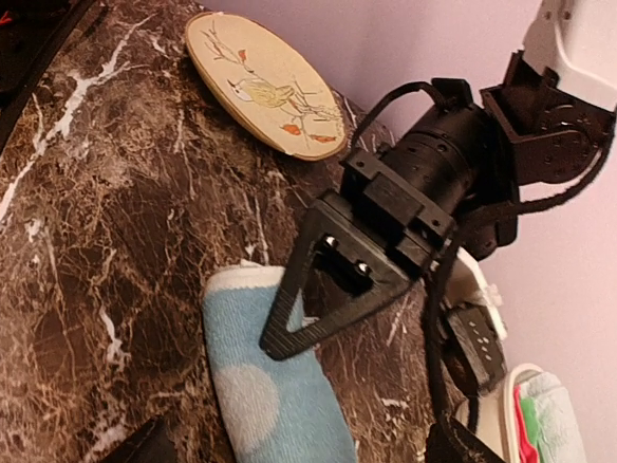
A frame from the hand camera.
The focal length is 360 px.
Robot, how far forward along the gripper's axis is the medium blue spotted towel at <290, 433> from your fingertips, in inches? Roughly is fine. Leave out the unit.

2

